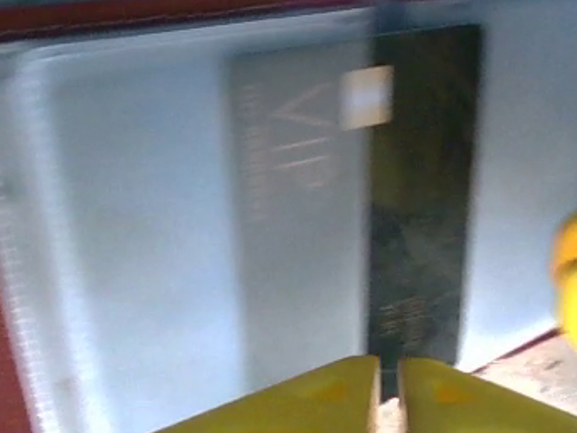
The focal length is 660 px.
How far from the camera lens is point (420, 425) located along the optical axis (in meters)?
0.071

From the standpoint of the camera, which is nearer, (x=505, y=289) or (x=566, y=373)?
(x=505, y=289)

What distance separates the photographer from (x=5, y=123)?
0.306ft

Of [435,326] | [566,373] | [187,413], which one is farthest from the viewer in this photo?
[566,373]

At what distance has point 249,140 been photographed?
0.110m

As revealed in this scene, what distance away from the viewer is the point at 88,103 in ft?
0.317

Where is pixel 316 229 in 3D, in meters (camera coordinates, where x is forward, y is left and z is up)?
(0.124, -0.005, -0.002)

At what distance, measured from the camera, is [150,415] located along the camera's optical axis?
125mm

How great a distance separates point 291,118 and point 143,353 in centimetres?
4.8

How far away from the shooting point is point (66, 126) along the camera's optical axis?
0.097m

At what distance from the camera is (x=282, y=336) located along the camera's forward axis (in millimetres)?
131

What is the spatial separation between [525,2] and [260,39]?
0.195 feet

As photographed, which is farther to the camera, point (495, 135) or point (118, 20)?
point (495, 135)

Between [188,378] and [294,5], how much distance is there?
0.069 metres

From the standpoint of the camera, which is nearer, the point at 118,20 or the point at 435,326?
the point at 118,20

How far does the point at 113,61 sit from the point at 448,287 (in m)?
0.089

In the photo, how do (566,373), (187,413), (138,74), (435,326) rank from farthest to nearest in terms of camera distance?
(566,373) > (435,326) > (187,413) > (138,74)

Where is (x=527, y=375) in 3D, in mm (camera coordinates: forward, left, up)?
(197, -73, -49)

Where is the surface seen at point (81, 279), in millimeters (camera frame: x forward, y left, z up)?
(108, 32, -9)

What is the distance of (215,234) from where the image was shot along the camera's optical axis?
115 mm

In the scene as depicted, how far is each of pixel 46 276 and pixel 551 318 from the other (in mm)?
128

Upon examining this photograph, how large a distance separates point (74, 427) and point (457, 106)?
0.295 feet

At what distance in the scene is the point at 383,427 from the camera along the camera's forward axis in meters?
0.174
